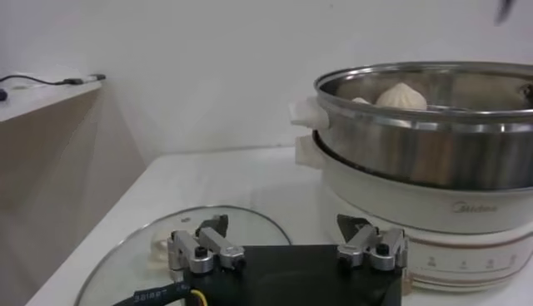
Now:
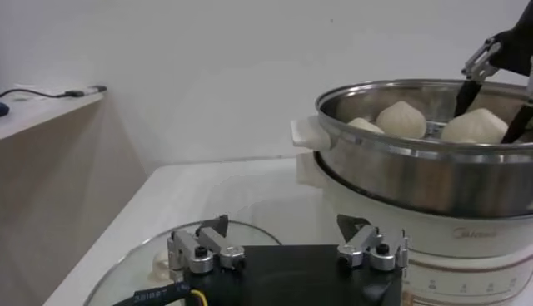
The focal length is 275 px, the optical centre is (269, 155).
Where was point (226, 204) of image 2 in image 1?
[225, 191]
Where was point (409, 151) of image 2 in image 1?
[409, 123]
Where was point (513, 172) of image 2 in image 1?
[514, 142]
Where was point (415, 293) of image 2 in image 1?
[413, 271]
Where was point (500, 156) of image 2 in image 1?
[501, 125]
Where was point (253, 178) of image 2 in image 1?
[253, 166]
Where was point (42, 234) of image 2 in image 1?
[43, 225]
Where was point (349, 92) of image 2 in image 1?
[348, 75]
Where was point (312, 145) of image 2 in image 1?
[310, 123]
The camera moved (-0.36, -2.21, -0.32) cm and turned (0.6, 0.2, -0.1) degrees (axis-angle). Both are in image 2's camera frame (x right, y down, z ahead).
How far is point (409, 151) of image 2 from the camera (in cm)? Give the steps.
Same point in image 1: (409, 123)
Lens distortion: small
With the camera's turn undone = (409, 123) rotated by (-0.6, -0.2, 0.1) degrees = (408, 126)
Parallax in y = 126 - 151 = -25 px
Pixels from centre = 126 - 155 = -29 px
Depth = (focal length × move down - pixels from centre × move ahead) / parallax = (275 × (-2.21) - (-29) × (-0.32)) / (-25) = (-607.75 - 9.28) / (-25) = -617.03 / (-25) = 24.7 cm
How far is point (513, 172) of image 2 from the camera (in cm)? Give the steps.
Same point in image 1: (514, 142)
Lens distortion: small
With the camera's turn undone = (514, 142) rotated by (-0.6, -0.2, 0.1) degrees = (512, 145)
Parallax in y = 145 - 172 = -27 px
Pixels from centre = 145 - 155 = -10 px
Depth = (focal length × move down - pixels from centre × move ahead) / parallax = (275 × (-2.21) - (-10) × (-0.32)) / (-27) = (-607.75 - 3.2) / (-27) = -610.95 / (-27) = 22.6 cm
